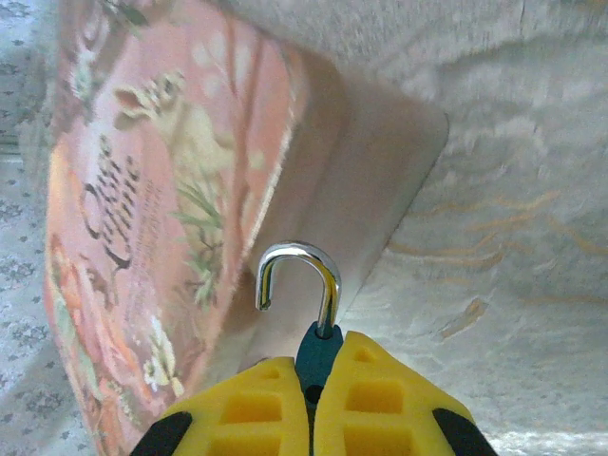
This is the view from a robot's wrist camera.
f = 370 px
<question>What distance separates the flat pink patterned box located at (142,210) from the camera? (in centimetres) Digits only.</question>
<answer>14.1</answer>
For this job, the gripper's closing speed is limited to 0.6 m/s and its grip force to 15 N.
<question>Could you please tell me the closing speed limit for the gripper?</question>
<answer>The gripper's closing speed is limited to 0.6 m/s.</answer>
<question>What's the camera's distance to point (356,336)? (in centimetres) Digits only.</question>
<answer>9.1</answer>
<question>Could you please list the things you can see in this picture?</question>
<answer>I can see yellow gripper fingers, a dark object with a curved metal shackle that looks like an open padlock, a pink decorated box, a pale worn surface and some floral-patterned material.</answer>
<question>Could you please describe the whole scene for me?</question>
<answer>Two yellow gripper fingers reach in from the bottom edge, holding a dark object with a shiny hooked metal shackle. Behind it is a box with plain sides and a pink face decorated with an animal, plants and ornate lettering. The box rests on a pale, worn surface with brownish marks, and a floral pattern shows along the left edge.</answer>
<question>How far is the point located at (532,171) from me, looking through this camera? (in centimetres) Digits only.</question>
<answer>12.5</answer>
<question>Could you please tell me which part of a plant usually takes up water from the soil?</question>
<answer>The roots usually take up water from the soil.</answer>
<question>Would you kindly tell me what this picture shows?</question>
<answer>It shows a yellow gripper holding what looks like an open padlock in front of a pink box decorated with an animal and plants.</answer>
